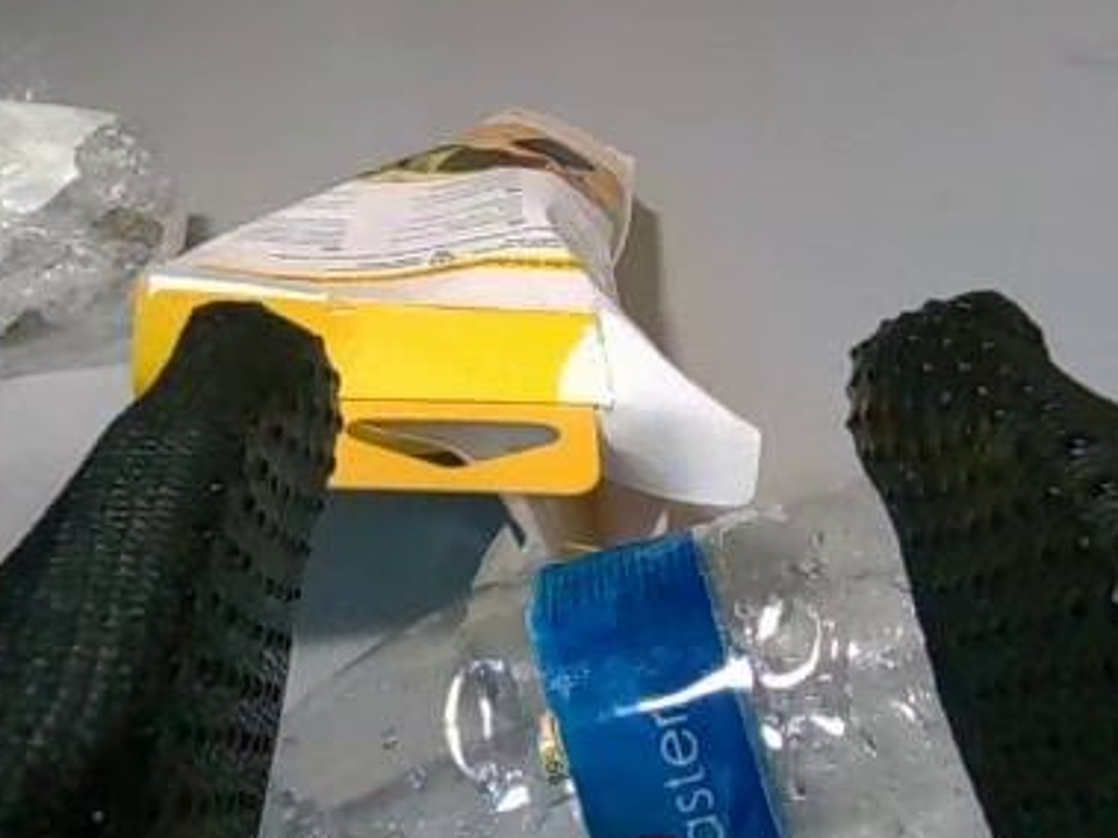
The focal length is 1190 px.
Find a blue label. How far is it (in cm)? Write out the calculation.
Position in the image: (671, 739)
Endpoints: (568, 761), (747, 712)
Size in pixels = √((747 − 568)² + (761 − 712)²) = 186 px
Actual size ≈ 2.3 cm
Distance = focal length × actual size / size in pixels = 1190 × 2.3 / 186 = 14.7 cm
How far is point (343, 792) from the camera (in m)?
0.170
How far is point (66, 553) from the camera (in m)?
0.066
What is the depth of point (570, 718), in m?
0.147
